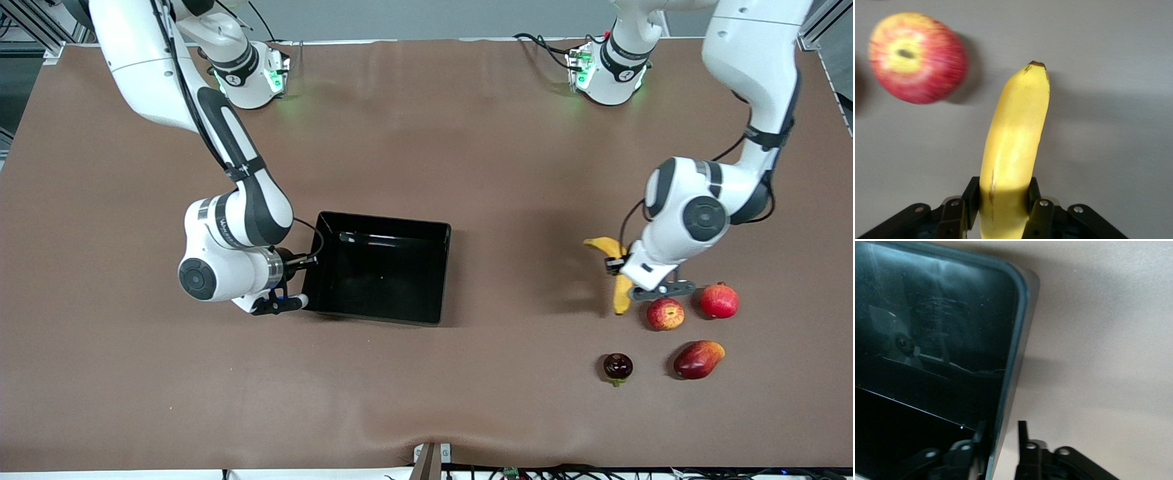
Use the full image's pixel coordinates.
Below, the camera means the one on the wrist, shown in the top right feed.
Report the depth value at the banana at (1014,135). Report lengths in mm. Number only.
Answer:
128
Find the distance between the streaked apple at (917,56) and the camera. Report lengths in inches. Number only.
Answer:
5.6
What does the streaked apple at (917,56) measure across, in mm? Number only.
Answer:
70
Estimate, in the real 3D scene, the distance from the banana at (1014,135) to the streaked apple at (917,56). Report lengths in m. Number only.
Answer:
0.094
